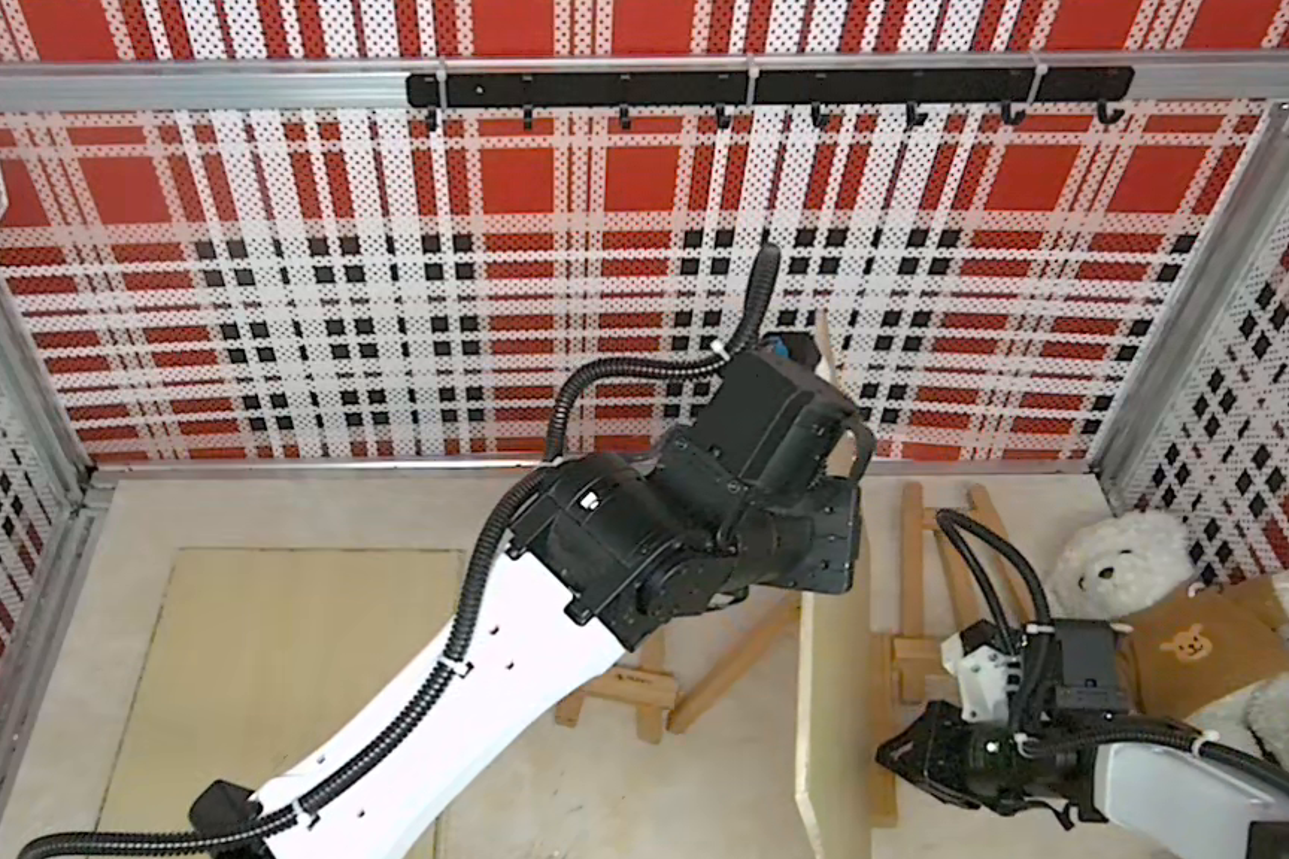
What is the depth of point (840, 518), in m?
0.616
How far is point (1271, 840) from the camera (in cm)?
48.6
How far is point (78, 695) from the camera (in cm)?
104.4
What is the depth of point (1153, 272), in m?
1.086
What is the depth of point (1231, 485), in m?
1.071
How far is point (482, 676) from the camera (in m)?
0.487
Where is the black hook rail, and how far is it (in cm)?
(618, 88), 89.6 cm
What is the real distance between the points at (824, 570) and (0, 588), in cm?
88.9
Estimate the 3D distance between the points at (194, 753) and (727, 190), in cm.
71.4
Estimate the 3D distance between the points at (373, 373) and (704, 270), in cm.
37.1
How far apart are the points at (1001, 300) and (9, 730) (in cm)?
107.8
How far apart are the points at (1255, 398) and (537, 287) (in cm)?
69.1
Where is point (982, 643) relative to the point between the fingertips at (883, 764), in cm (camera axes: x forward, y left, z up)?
-6.3, -6.0, 10.8
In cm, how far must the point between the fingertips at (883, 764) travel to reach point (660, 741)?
19.8
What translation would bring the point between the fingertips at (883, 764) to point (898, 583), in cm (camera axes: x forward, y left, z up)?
19.0, -7.4, 15.4
